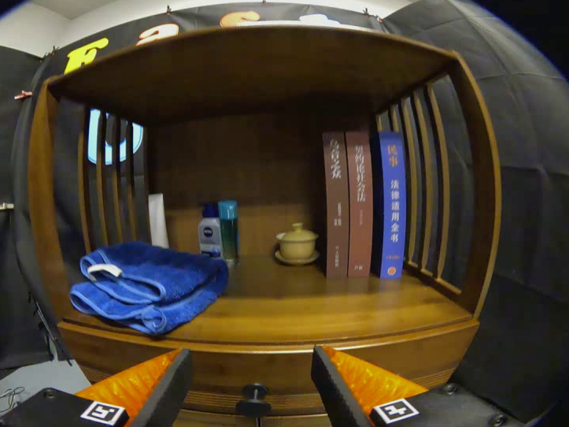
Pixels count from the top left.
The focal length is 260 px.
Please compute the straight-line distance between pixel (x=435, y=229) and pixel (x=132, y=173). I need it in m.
0.564
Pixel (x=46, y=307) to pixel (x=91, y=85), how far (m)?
1.236
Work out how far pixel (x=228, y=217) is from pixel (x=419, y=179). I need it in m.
0.360
